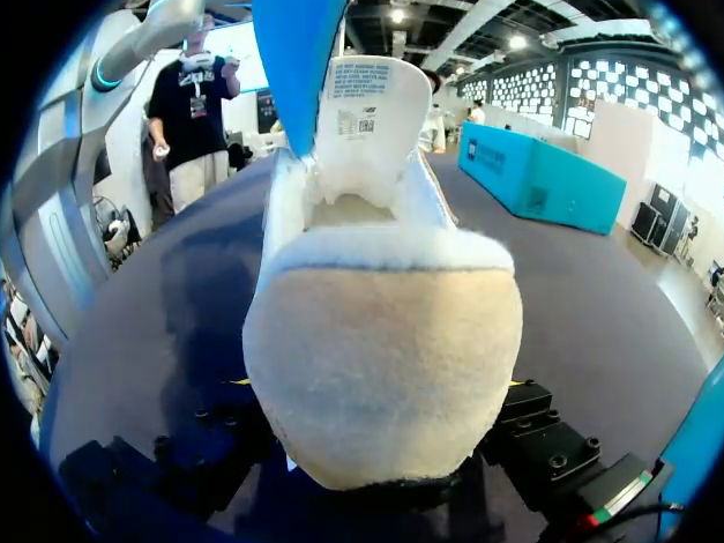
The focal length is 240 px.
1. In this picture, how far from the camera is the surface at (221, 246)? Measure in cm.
26.8 cm
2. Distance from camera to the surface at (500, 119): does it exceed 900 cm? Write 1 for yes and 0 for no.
0
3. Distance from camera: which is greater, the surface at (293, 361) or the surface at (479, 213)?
the surface at (479, 213)
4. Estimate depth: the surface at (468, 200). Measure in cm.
38.8 cm
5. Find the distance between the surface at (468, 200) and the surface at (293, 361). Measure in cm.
41.9 cm
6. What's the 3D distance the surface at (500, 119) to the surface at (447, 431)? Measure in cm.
676.0 cm
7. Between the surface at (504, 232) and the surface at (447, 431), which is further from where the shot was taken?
the surface at (504, 232)
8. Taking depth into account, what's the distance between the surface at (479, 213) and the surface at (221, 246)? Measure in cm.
37.5 cm
